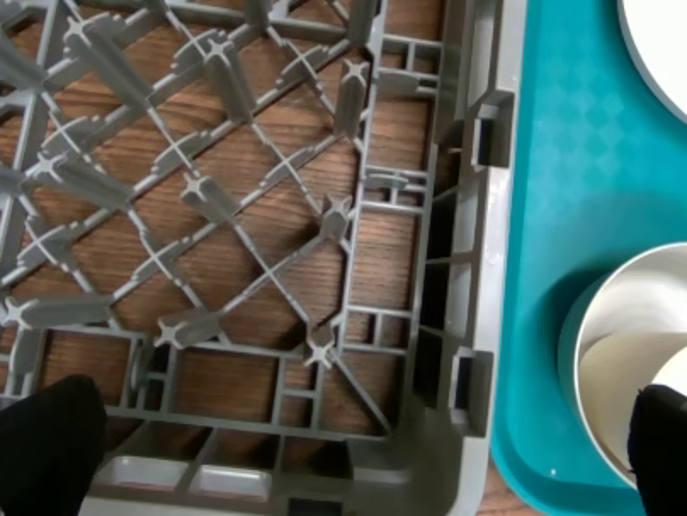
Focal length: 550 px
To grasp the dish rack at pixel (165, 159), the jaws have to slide left.
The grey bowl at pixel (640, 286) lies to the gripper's right.
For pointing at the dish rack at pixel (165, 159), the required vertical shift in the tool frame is down.
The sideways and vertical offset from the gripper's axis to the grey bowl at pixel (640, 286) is 14.3 cm to the right and 9.2 cm down.
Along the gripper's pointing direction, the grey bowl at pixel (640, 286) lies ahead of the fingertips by 17.3 cm.
